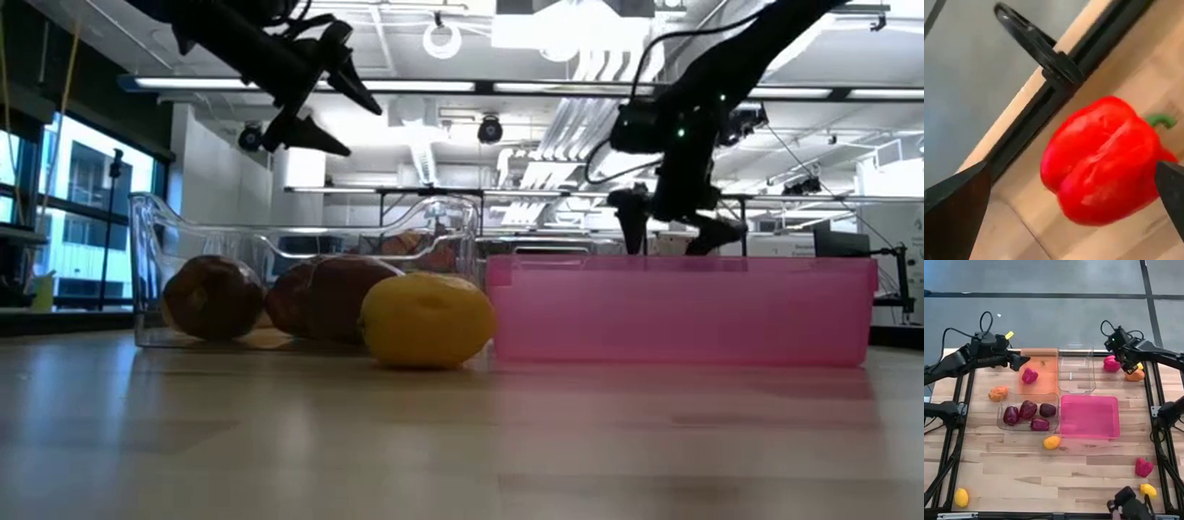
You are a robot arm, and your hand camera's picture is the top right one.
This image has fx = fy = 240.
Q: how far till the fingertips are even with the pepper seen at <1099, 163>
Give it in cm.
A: 2.3 cm.
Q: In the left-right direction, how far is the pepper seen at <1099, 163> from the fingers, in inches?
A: Right by 0.5 in.
